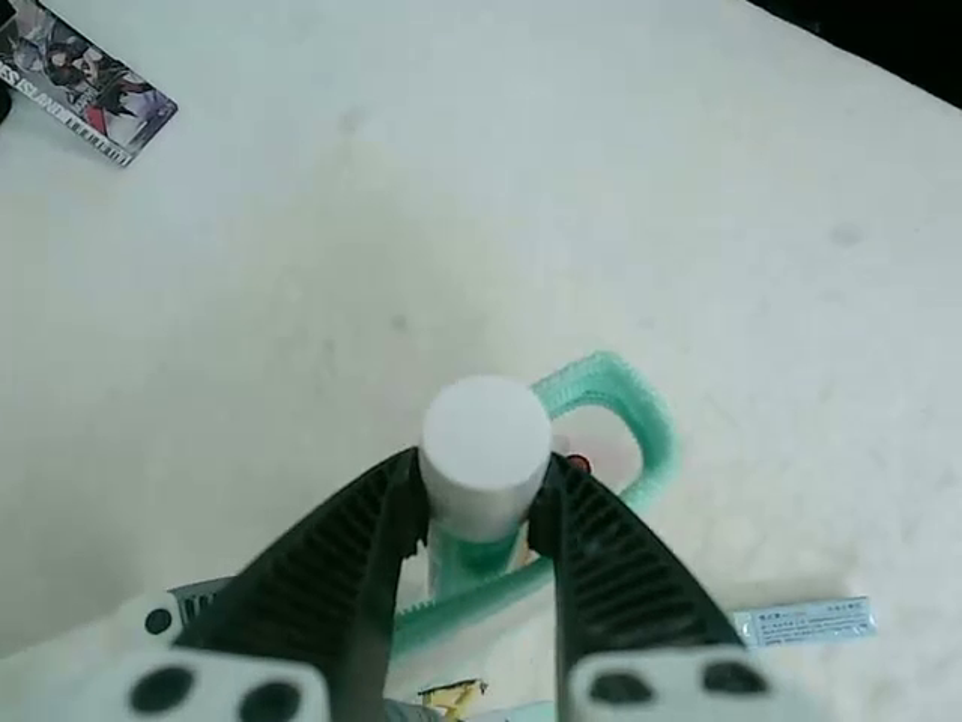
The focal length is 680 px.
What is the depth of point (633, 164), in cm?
38.7
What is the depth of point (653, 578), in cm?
9.5
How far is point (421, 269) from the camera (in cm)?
37.8
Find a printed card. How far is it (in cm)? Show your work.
Position in the image: (90, 91)
Edge pixels: (49, 115), (98, 48)
Span in pixels = sqrt((98 - 49)^2 + (115 - 48)^2) = 83 px
Physical span: about 4.9 cm
Distance = focal length * physical span / span in pixels = 680 * 4.9 / 83 = 40.1 cm
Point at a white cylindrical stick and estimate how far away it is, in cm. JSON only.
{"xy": [484, 433], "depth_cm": 11.8}
